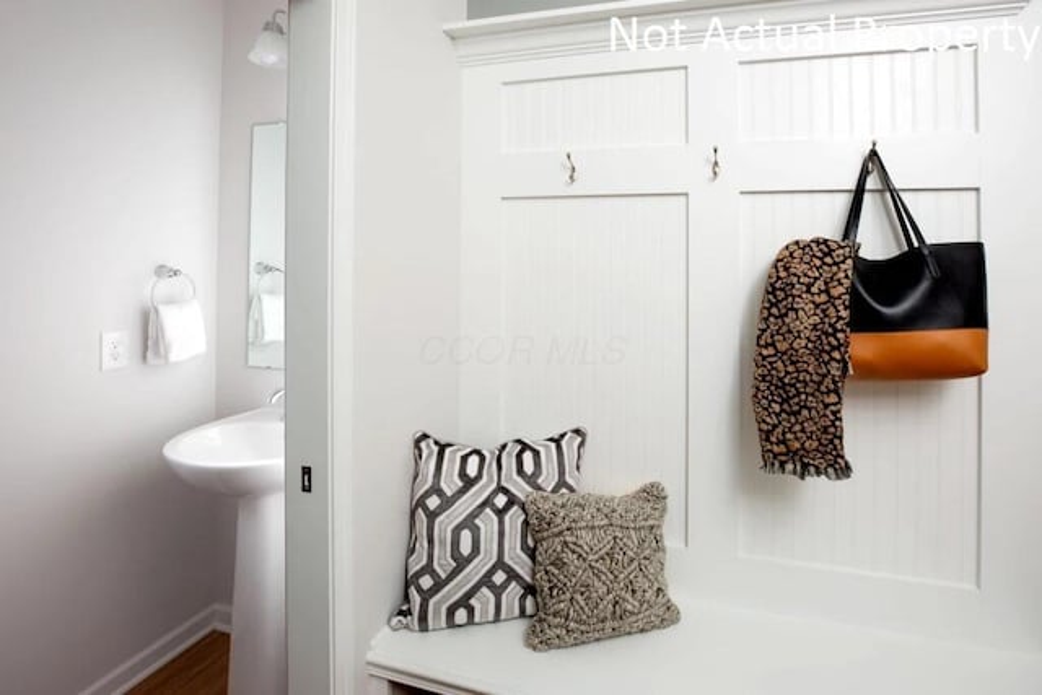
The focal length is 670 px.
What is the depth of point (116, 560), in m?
2.186
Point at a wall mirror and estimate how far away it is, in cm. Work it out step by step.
Location: (266, 246)
Endpoints: (262, 367), (269, 126)
Size in pixels = √((269 - 262)² + (367 - 126)²) = 241 px
Physical size ≈ 86.8 cm
Depth = focal length · physical size / size in pixels = 670 · 86.8 / 241 = 241.3 cm
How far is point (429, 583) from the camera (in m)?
1.640
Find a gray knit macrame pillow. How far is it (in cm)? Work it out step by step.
Location: (598, 567)
Endpoints: (573, 645), (619, 497)
Size in pixels = √((619 - 573)² + (645 - 497)²) = 155 px
Physical size ≈ 37.2 cm
Depth = focal length · physical size / size in pixels = 670 · 37.2 / 155 = 160.8 cm
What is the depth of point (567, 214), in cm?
185.1
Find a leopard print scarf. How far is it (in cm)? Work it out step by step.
Location: (805, 360)
Endpoints: (798, 476), (811, 240)
Size in pixels = √((811 - 798)² + (476 - 240)²) = 236 px
Physical size ≈ 54.0 cm
Depth = focal length · physical size / size in pixels = 670 · 54.0 / 236 = 153.3 cm
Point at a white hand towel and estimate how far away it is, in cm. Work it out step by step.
Location: (176, 332)
Endpoints: (153, 363), (197, 301)
Size in pixels = √((197 - 153)² + (363 - 301)²) = 76 px
Physical size ≈ 25.3 cm
Depth = focal length · physical size / size in pixels = 670 · 25.3 / 76 = 223.0 cm
